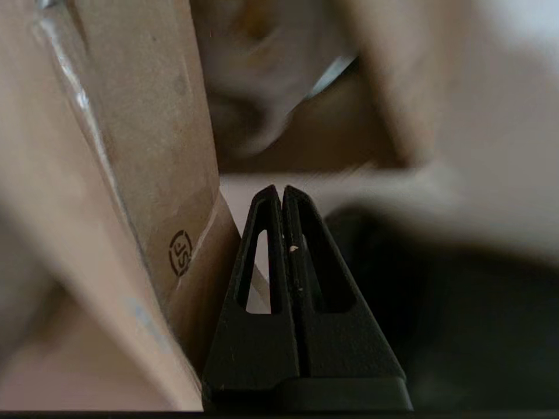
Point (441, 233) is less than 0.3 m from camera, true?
no

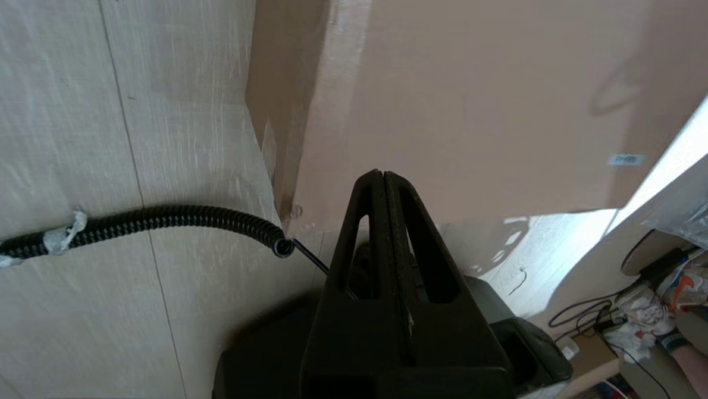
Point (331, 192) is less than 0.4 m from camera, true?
yes

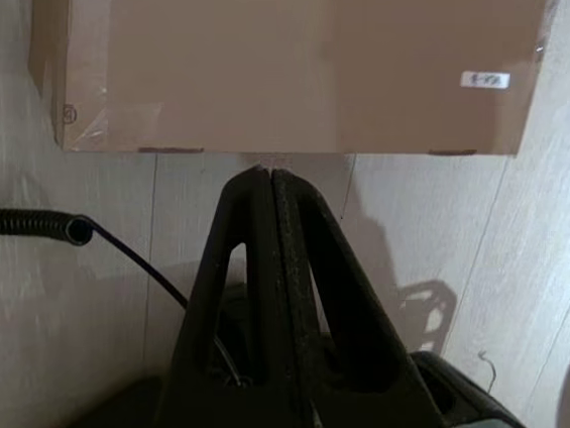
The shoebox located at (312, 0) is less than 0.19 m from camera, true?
no

